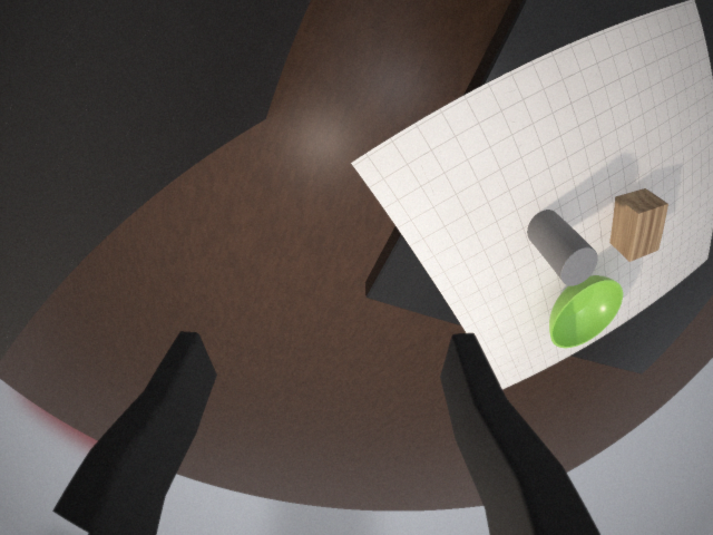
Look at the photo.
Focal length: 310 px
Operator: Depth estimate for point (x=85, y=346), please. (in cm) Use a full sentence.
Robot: Point (x=85, y=346) lies at roughly 142.5 centimetres from the camera.
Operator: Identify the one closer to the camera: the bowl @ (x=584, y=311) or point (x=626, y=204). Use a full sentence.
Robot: Between the bowl @ (x=584, y=311) and point (x=626, y=204), the one that comes first in depth is point (x=626, y=204).
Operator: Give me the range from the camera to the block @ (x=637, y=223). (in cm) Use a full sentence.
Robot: In this image, the depth of the block @ (x=637, y=223) is roughly 21.9 centimetres.
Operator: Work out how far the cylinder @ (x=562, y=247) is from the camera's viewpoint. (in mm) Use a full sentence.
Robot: In this image, the depth of the cylinder @ (x=562, y=247) is roughly 218 millimetres.
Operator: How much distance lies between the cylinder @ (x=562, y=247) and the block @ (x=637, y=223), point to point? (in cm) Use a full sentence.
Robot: From the cylinder @ (x=562, y=247) to the block @ (x=637, y=223) it is 11.3 centimetres.
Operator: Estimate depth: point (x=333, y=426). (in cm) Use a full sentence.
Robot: In camera coordinates, point (x=333, y=426) has a depth of 178.5 centimetres.
